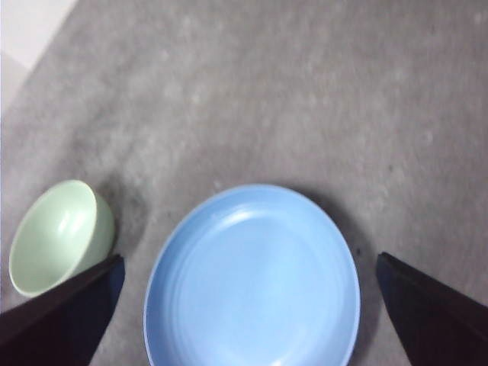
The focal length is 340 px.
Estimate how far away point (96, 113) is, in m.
0.570
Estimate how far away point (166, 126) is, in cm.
47.4
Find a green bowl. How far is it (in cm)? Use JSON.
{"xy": [61, 236], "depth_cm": 46.7}
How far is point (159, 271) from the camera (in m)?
0.330
